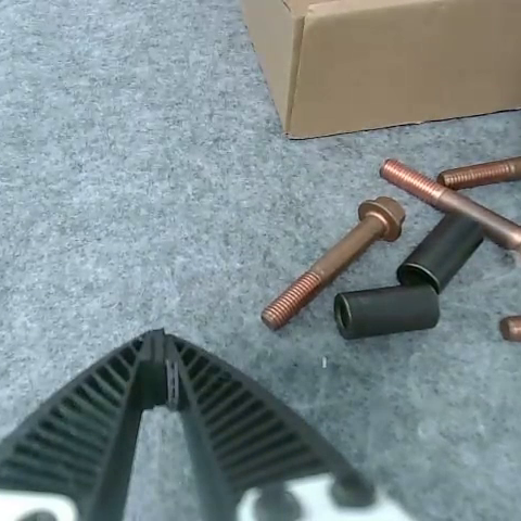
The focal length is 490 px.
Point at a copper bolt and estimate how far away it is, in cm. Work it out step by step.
Position in the image: (381, 216)
Edge pixels: (266, 307), (400, 205)
Span in the image = sqrt((400 - 266)^2 + (307 - 205)^2) = 168 px
Real span ≈ 7.0 cm
Distance from the camera = focal length * real span / span in the image = 490 * 7.0 / 168 = 20.4 cm
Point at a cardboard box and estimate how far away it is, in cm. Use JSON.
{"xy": [350, 65], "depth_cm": 21.0}
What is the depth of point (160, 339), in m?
0.124
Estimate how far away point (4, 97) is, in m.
0.272
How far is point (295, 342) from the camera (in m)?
0.190
